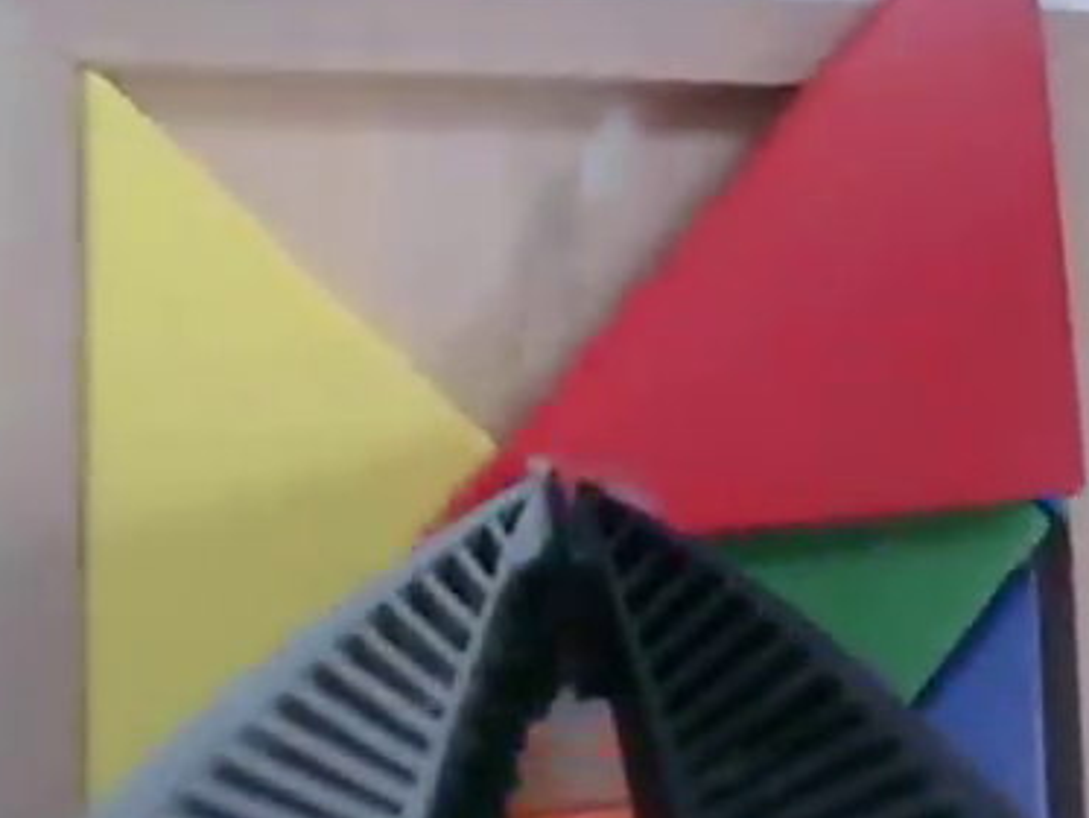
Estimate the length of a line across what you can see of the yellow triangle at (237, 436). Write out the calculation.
Real size ≈ 3.9 cm
Edge pixels: (83, 436), (486, 436)
Apparent size = 486 - 83 = 403 px
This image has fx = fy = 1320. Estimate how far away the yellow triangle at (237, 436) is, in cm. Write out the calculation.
Depth = focal length × real size / apparent size = 1320 × 3.9 / 403 = 12.8 cm
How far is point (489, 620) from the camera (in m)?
0.104
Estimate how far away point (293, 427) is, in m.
0.133
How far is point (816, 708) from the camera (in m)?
0.095
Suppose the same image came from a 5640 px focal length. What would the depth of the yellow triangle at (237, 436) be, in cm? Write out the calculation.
Depth = focal length × real size / apparent size = 5640 × 3.9 / 403 = 54.6 cm
